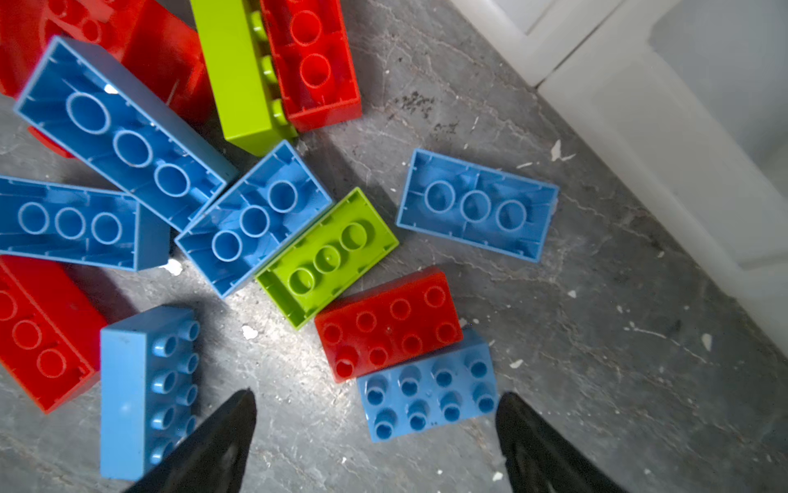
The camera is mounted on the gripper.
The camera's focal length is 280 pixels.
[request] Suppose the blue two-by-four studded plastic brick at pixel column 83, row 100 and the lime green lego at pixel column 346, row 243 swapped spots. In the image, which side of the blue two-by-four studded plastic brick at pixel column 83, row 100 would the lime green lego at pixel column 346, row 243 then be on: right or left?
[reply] Left
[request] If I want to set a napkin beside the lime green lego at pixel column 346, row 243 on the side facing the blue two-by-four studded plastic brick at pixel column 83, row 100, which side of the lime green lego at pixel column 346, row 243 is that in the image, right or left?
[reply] Left
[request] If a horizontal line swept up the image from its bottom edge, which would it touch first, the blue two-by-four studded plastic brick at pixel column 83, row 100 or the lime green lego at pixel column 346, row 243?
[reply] The lime green lego
